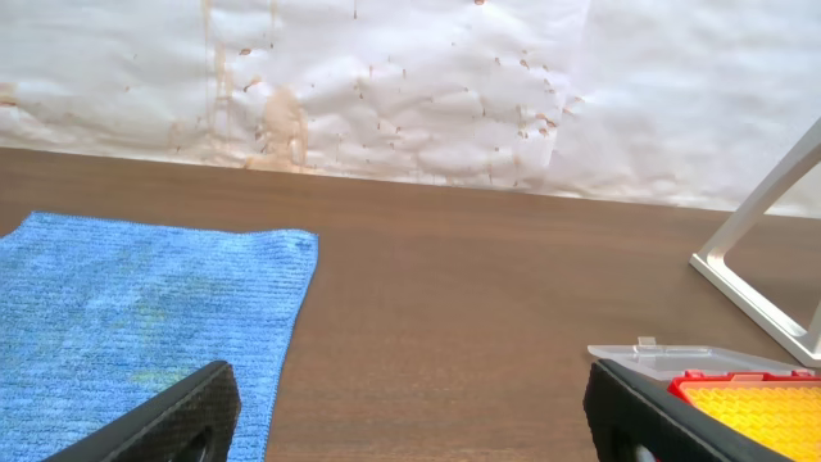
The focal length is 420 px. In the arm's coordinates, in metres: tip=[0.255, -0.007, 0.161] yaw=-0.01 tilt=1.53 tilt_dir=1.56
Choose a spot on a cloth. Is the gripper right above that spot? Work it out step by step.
Cloth: at (128, 320)
Where the gripper would land: below the image
Offset right in the image ≈ -0.204 m
Offset up in the image ≈ 0.165 m
Image right, in the arm's axes = (cos(yaw), sin(yaw)) = (cos(-0.01), sin(-0.01)) = (1.000, -0.010)
Image up, in the arm's axes = (-sin(yaw), cos(yaw)) = (0.010, 1.000)
Move = offset right × image right + offset up × image up = -0.204 × (1.000, -0.010) + 0.165 × (0.010, 1.000) = (-0.202, 0.167) m
New position = tip + move = (0.255, -0.007) + (-0.202, 0.167) = (0.053, 0.160) m
Length of the move = √((-0.202)² + 0.167²) = 0.262 m
Lined up (within 0.02 m)? 0.262 ≥ 0.02, so no
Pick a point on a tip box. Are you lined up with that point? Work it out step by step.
Tip box: at (757, 398)
Where the gripper would land: below the image
Offset right in the image ≈ 0.240 m
Offset up in the image ≈ 0.129 m
Image right, in the arm's axes = (cos(yaw), sin(yaw)) = (cos(-0.01), sin(-0.01)) = (1.000, -0.010)
Image up, in the arm's axes = (-sin(yaw), cos(yaw)) = (0.010, 1.000)
Move = offset right × image right + offset up × image up = 0.240 × (1.000, -0.010) + 0.129 × (0.010, 1.000) = (0.241, 0.127) m
New position = tip + move = (0.255, -0.007) + (0.241, 0.127) = (0.496, 0.120) m
Length of the move = √(0.241² + 0.127²) = 0.272 m
Lined up (within 0.02 m)? 0.272 ≥ 0.02, so no
